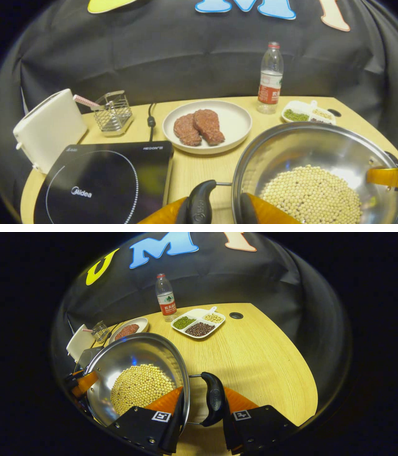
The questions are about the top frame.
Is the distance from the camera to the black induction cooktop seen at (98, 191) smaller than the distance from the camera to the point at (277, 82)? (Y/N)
Y
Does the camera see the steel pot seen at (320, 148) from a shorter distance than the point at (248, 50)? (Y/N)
Y
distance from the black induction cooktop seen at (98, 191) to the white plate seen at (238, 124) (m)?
~0.352 m
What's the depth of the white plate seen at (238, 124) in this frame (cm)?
~38.6 cm
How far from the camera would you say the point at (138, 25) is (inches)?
~16.8 in
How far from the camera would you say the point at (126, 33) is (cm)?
~43.5 cm
